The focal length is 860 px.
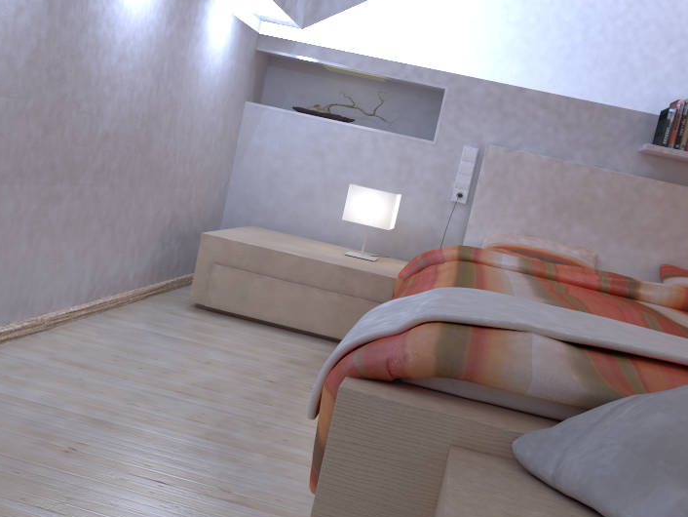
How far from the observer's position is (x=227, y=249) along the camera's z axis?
146 inches

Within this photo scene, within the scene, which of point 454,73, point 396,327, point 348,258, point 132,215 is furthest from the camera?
point 454,73

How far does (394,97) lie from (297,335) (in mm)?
1719

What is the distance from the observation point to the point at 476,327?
5.48 ft

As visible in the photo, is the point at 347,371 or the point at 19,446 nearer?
the point at 347,371

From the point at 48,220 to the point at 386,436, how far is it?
1649mm

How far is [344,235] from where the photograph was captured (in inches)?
180

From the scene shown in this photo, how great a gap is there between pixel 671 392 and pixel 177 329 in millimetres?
2160

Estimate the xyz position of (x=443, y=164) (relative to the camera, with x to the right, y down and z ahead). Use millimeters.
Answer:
(515, -484, 4460)

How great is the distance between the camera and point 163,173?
3641 millimetres

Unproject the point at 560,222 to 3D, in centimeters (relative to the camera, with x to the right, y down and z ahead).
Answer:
(108, -18, 429)

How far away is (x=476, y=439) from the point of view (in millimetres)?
1490

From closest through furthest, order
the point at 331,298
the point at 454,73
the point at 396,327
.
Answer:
the point at 396,327
the point at 331,298
the point at 454,73

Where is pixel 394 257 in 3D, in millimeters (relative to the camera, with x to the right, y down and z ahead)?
(264, -7, 4535)

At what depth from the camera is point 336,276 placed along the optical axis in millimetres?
3634

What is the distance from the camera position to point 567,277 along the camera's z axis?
3.31 meters

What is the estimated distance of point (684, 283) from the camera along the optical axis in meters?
4.00

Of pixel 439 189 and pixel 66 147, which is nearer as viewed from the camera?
pixel 66 147

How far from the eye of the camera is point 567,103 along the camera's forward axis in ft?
14.3

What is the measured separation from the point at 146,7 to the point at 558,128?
2.19m

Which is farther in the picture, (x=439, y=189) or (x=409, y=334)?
(x=439, y=189)

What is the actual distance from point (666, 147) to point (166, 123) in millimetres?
2305

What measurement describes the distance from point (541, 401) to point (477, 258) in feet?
5.87
